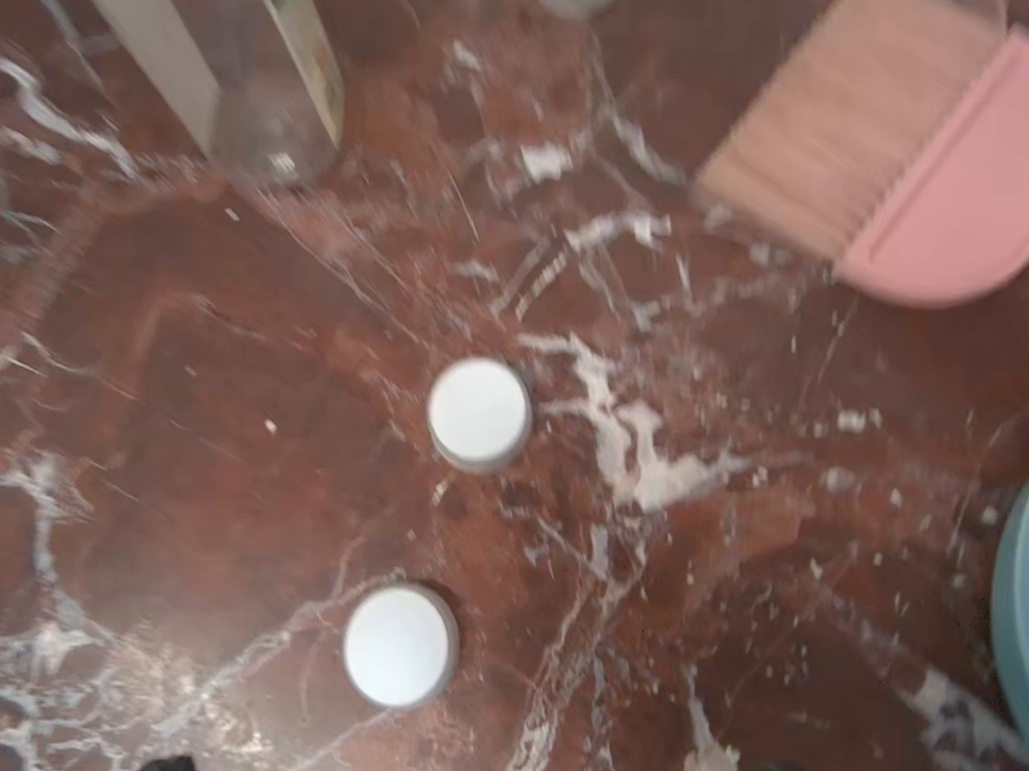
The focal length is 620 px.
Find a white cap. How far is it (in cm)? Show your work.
Location: (403, 624)
Endpoints: (342, 646), (457, 646)
Apparent size = 457 - 342 = 115 px
Real size ~ 4.1 cm
Distance = focal length * real size / apparent size = 620 * 4.1 / 115 = 22.1 cm
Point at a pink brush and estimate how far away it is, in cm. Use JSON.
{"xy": [909, 146], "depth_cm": 24.7}
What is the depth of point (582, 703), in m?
0.218
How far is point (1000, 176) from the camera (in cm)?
24.1
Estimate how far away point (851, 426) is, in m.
0.231
